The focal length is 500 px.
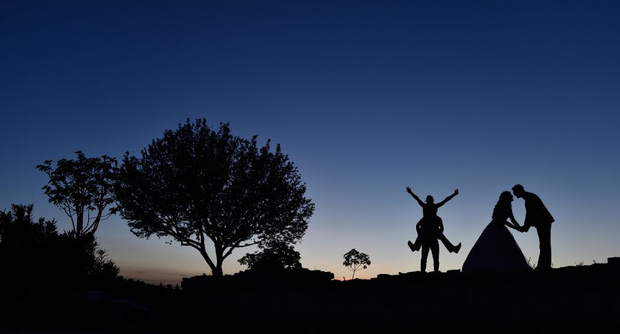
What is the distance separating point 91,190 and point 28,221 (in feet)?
24.8

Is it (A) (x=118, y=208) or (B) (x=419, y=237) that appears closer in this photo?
(B) (x=419, y=237)

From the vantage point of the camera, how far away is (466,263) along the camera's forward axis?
14.1m

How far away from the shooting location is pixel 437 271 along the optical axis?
14797mm

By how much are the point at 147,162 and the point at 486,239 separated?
2368cm

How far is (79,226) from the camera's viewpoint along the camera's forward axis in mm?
35906

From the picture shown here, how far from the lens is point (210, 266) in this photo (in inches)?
1240

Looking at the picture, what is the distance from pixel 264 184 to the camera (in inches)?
1238

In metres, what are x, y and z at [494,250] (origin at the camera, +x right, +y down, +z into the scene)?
(4.97, 2.26, 13.53)

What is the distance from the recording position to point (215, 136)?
1246 inches

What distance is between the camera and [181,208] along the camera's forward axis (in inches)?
1207

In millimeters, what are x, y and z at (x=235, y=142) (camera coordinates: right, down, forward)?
(-4712, -1556, 31906)

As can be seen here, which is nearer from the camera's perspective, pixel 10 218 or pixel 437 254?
pixel 437 254

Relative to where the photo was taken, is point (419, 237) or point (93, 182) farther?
point (93, 182)

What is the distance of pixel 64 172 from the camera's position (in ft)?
119

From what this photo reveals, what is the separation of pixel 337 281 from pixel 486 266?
203 inches

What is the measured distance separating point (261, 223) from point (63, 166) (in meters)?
16.0

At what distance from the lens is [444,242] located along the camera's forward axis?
15781 mm

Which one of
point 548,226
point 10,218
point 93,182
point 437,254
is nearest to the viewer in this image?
point 548,226

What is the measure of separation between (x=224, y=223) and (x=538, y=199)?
68.4ft

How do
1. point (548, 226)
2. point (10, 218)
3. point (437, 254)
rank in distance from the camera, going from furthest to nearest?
point (10, 218), point (437, 254), point (548, 226)

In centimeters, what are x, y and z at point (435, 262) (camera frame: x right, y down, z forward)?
(393, 298, 1567)

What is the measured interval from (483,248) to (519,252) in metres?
0.90
